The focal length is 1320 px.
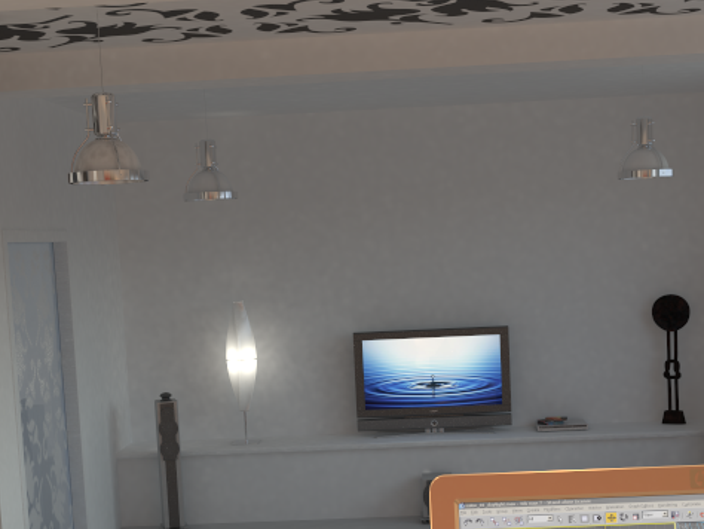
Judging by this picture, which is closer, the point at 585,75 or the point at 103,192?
the point at 585,75

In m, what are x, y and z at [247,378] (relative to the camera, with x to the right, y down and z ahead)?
(-0.91, 0.99, 11.45)

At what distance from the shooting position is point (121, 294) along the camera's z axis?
11.8m

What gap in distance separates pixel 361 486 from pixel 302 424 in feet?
3.08

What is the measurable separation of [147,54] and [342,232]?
4.48 metres

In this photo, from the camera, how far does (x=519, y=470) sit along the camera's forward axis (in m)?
11.1

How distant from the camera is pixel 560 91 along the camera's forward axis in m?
10.9

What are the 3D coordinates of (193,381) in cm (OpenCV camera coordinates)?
(-143, 105, 1184)

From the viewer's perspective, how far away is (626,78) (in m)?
10.2

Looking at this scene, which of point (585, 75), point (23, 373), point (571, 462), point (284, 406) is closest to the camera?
point (23, 373)

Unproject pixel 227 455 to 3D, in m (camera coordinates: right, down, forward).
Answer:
(-1.07, 1.64, 11.23)

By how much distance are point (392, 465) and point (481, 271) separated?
191 cm

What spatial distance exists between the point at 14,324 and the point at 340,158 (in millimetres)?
3758

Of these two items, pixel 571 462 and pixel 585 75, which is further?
pixel 571 462

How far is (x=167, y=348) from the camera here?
1184cm

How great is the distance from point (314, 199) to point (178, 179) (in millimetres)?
1215

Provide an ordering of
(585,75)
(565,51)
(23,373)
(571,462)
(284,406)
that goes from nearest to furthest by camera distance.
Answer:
1. (565,51)
2. (23,373)
3. (585,75)
4. (571,462)
5. (284,406)

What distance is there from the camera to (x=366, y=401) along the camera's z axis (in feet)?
37.8

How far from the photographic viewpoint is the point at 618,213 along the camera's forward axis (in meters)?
11.6

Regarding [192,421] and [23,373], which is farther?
[192,421]

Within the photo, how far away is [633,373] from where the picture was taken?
11.6 m

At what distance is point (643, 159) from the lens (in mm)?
8986

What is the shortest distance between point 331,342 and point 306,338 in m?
0.23
